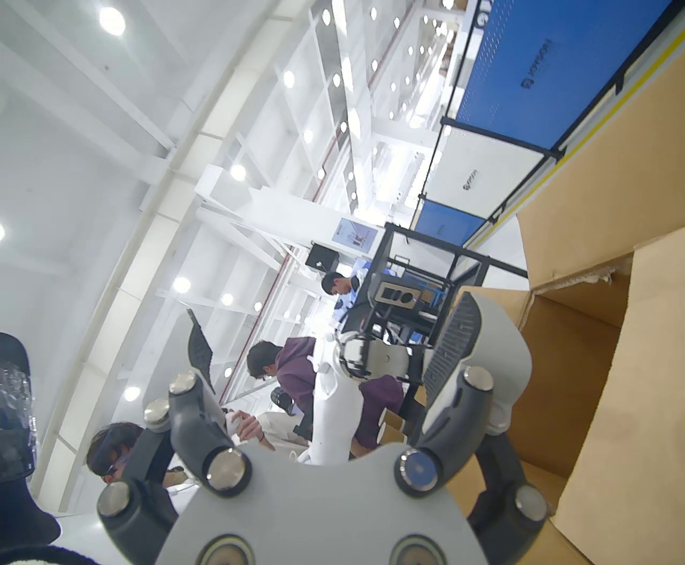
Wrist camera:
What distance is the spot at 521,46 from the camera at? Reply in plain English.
1.46 metres or so.
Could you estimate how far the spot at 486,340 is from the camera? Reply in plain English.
0.08 metres.
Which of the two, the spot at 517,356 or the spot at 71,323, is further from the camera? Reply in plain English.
The farther one is the spot at 71,323.
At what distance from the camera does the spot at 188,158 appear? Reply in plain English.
I'd estimate 3.20 metres.
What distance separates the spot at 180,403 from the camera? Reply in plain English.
It's about 0.07 metres away.
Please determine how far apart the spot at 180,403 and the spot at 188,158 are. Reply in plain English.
3.96 metres
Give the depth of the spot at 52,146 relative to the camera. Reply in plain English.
I'd say 2.29 metres.
